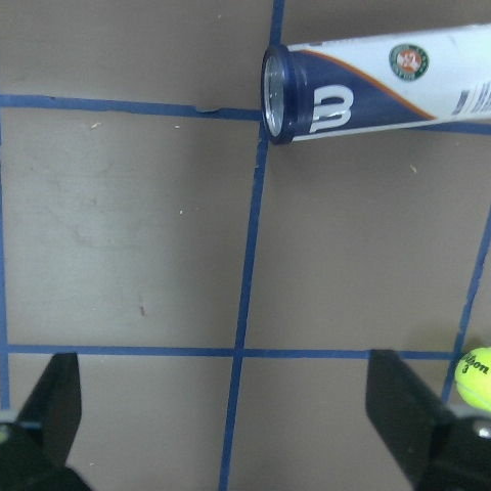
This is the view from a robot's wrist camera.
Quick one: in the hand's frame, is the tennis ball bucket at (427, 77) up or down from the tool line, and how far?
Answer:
It's 4.7 inches up.
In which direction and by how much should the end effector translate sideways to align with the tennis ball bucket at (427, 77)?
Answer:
About 6.5 inches right, I think.
